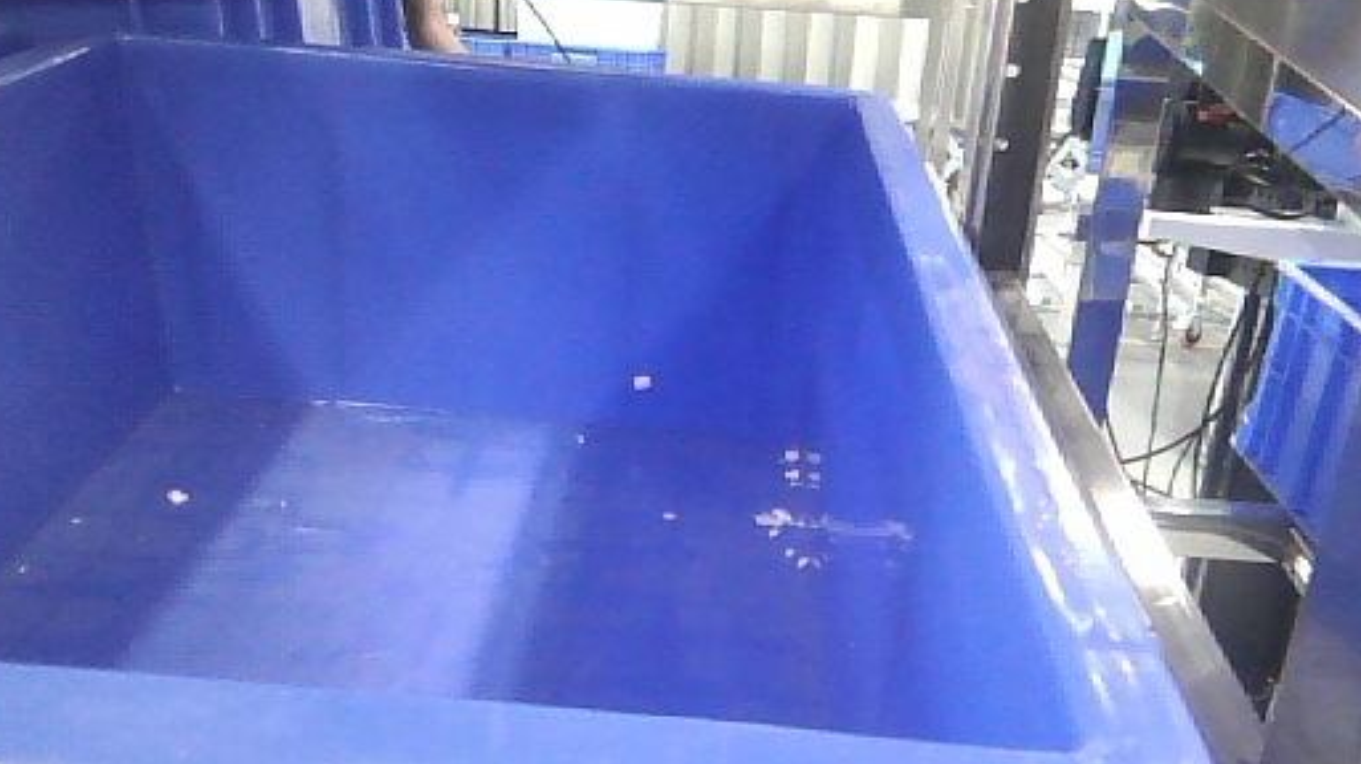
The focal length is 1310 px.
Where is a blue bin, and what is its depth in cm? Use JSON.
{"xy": [1296, 428], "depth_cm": 104.0}
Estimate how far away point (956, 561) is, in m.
0.277
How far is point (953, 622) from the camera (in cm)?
27.8
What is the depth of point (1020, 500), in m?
0.242
